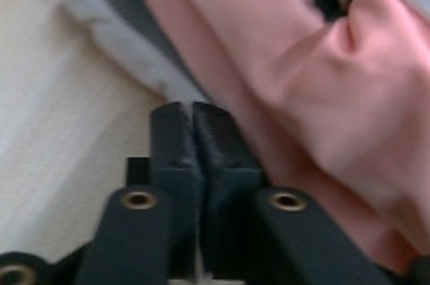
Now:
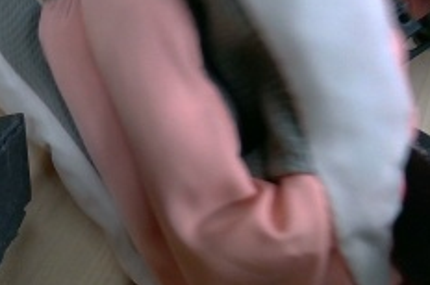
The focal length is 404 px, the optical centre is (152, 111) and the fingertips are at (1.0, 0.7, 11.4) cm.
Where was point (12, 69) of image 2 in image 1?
[124, 21]
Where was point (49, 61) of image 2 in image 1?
[151, 10]
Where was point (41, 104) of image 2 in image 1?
[151, 46]
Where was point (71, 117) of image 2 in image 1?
[175, 50]
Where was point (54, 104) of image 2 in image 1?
[161, 43]
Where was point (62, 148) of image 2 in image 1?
[172, 82]
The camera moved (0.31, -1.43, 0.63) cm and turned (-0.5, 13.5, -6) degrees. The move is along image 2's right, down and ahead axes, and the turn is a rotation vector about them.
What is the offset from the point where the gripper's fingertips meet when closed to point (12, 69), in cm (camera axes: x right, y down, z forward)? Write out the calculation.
In image 1: (124, 21)
Lens distortion: small
With the camera's turn undone = (124, 21) rotated by (0.5, -13.5, 6) degrees = (35, 6)
Disparity in y = 6 - 69 = -63 px
Pixels from centre = 6 - 111 = -105 px
Depth = (focal length · move down - pixels from centre · move ahead) / disparity = (404 · (-1.43) - (-105) · 0.63) / (-63) = (-577.72 - (-66.15)) / (-63) = -511.57 / (-63) = 8.1 cm
Right of the camera = (x - centre x) · depth / focal length = (12 - 152) · 8.1 / 404 = -2.8 cm
Down from the camera = (y - centre y) · depth / focal length = (69 - 111) · 8.1 / 404 = -0.8 cm
From the fingertips = (right, down, depth) - fingertips = (-2.8, -0.8, 8.1) - (1.0, 0.7, 11.4) = (-3.8, -1.5, -3.3) cm
Between the fingers? no
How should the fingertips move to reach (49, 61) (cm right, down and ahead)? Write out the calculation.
In image 1: (151, 10)
Lens distortion: small
With the camera's turn undone = (151, 10) rotated by (0.5, -13.5, 6) degrees = (65, -1)
Disparity in y = -1 - 61 = -62 px
Pixels from centre = -1 - 111 = -112 px
Depth = (focal length · move down - pixels from centre · move ahead) / disparity = (404 · (-1.43) - (-112) · 0.63) / (-62) = (-577.72 - (-70.56)) / (-62) = -507.16 / (-62) = 8.2 cm
Right of the camera = (x - centre x) · depth / focal length = (49 - 152) · 8.2 / 404 = -2.1 cm
Down from the camera = (y - centre y) · depth / focal length = (61 - 111) · 8.2 / 404 = -1.0 cm
From the fingertips = (right, down, depth) - fingertips = (-2.1, -1.0, 8.2) - (1.0, 0.7, 11.4) = (-3.1, -1.7, -3.2) cm
Between the fingers? no
